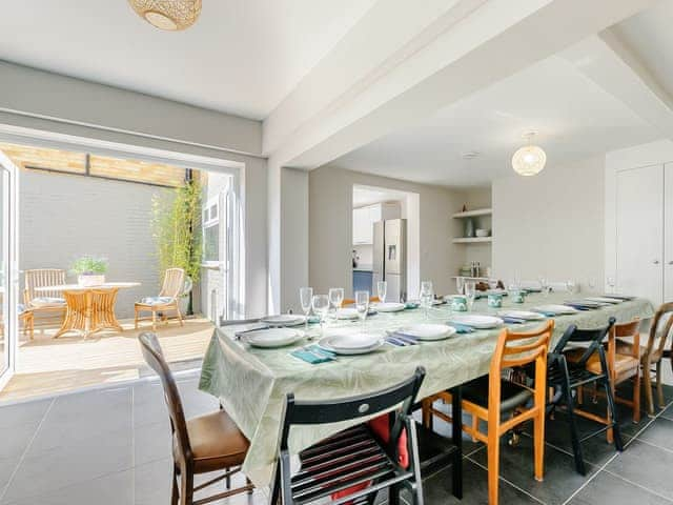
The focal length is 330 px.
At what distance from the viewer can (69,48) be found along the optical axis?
7.09 feet

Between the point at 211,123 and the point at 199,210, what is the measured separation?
3.44m

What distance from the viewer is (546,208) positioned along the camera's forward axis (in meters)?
4.53

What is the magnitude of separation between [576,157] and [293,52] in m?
3.70

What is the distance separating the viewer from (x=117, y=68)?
7.83 feet

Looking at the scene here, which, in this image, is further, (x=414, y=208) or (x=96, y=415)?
(x=414, y=208)

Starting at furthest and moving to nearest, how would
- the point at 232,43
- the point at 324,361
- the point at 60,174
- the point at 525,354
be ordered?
the point at 60,174, the point at 232,43, the point at 525,354, the point at 324,361

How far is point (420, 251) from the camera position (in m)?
5.54

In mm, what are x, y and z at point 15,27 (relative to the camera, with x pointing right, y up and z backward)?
(-1923, 1344, -1974)

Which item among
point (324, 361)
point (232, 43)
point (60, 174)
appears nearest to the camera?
point (324, 361)

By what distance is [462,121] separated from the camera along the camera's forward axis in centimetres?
298

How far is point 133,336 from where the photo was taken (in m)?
4.57

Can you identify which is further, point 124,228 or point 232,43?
point 124,228

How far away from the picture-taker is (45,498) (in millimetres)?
1553

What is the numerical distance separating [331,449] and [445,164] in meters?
3.91

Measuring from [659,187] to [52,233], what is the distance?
8122 millimetres

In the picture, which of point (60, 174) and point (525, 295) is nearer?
point (525, 295)

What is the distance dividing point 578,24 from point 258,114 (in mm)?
2574

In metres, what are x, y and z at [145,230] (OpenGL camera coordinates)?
(-3.47, 0.39, -5.99)

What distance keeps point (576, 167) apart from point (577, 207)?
512mm

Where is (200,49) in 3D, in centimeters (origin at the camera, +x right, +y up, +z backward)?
(-91, 135, -220)

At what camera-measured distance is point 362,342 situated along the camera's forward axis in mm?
1429

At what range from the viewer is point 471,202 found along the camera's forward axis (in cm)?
603
